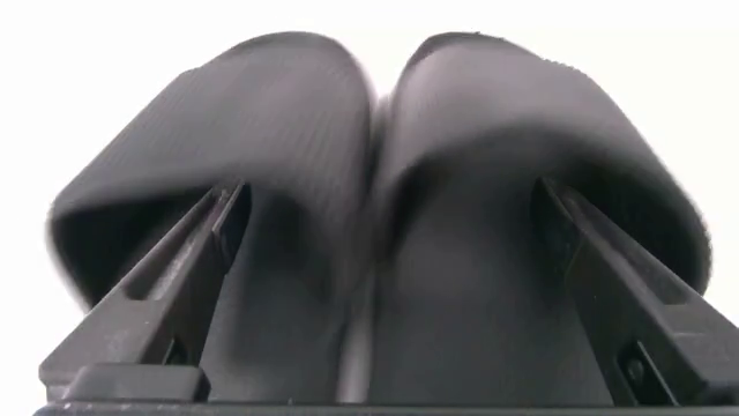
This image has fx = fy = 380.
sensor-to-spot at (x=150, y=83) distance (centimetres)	21.2
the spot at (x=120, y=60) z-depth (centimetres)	22.0
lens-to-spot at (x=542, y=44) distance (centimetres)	21.1
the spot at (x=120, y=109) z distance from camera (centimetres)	20.6
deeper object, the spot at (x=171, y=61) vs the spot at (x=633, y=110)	spot at (x=171, y=61)
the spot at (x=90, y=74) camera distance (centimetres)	21.7
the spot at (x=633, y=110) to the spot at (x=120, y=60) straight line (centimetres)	28.1
